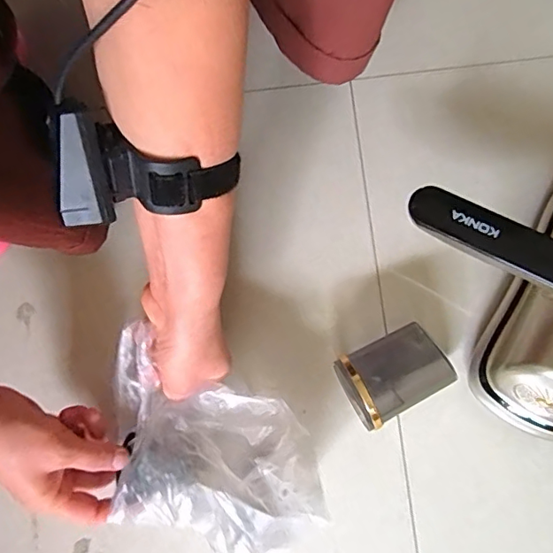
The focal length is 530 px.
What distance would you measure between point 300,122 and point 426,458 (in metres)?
0.33

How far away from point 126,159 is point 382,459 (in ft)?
1.07

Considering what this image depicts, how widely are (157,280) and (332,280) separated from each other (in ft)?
0.60

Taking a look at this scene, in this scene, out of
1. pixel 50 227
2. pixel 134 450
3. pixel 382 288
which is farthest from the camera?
pixel 382 288

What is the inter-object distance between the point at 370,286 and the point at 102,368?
0.26m

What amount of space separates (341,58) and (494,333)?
261 mm

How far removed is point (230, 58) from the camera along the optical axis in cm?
28.0

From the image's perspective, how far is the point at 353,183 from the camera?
20.13 inches

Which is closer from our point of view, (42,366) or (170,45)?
(170,45)

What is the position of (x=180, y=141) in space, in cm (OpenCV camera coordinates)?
(-5.4, -7.6, 29.9)

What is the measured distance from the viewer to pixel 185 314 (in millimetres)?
368

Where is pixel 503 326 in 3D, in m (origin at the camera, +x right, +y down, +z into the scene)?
(0.191, 0.042, 0.438)

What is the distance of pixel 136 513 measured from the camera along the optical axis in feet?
1.35

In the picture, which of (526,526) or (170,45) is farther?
(526,526)

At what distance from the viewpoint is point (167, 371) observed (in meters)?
0.40

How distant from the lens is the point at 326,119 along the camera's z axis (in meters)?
0.52

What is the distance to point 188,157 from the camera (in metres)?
0.31

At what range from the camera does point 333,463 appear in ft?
1.51

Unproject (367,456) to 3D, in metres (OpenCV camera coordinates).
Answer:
(0.080, 0.158, 0.460)

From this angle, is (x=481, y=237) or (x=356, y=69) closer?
(x=481, y=237)

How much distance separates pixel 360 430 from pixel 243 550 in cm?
14.0

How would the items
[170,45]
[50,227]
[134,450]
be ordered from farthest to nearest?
[134,450] > [50,227] > [170,45]

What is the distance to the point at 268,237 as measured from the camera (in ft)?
1.66
